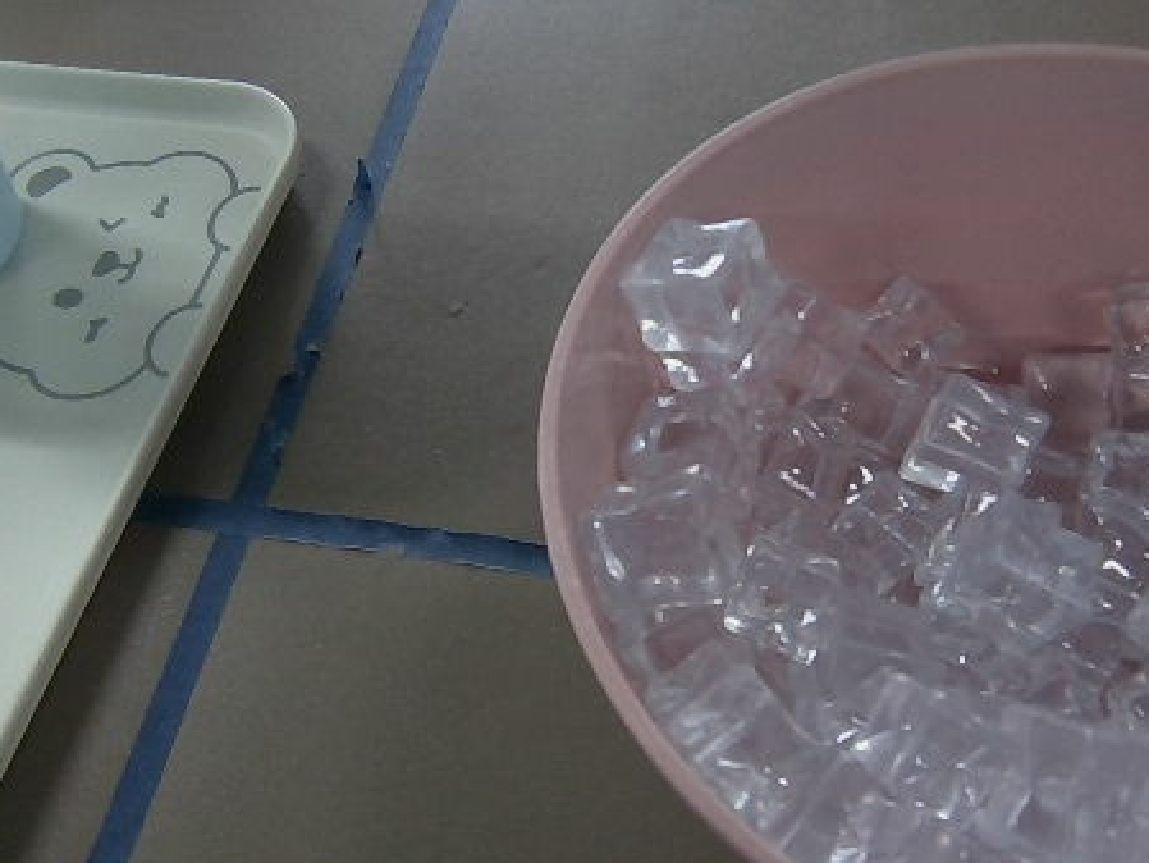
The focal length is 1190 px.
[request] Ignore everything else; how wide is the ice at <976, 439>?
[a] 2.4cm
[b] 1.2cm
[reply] [a]
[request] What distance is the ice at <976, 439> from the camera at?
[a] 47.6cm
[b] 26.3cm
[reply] [b]
